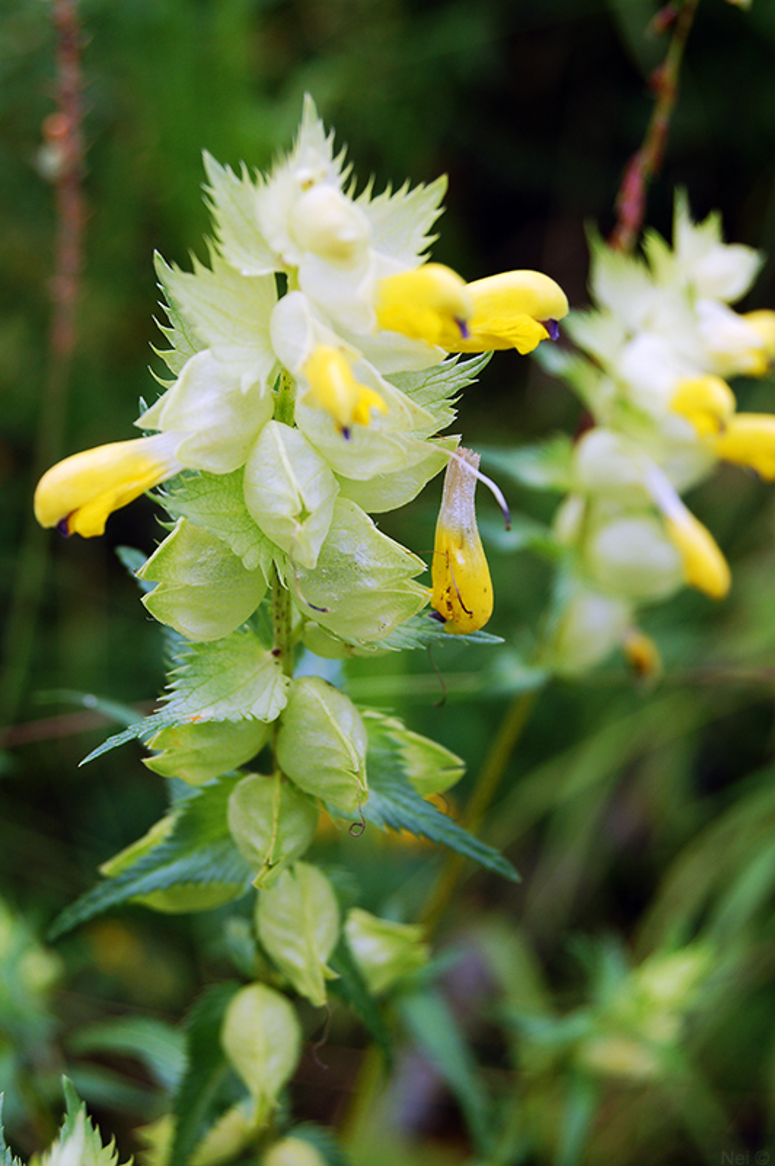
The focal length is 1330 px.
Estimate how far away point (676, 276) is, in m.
0.21
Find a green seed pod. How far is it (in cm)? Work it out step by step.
Pixel: (290, 491)
Endpoints: (271, 421), (311, 567)
Size in pixels = √((311 − 271)² + (567 − 421)²) = 151 px
True size ≈ 1.4 cm
Depth = focal length × true size ÷ size in pixels = 1330 × 1.4 ÷ 151 = 12.3 cm
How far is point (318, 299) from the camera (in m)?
0.13
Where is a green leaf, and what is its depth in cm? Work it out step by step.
Pixel: (174, 859)
Endpoints: (51, 934), (239, 779)
Size in pixels = √((239 − 51)² + (934 − 779)²) = 244 px
True size ≈ 2.7 cm
Depth = focal length × true size ÷ size in pixels = 1330 × 2.7 ÷ 244 = 14.7 cm
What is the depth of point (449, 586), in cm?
13.6
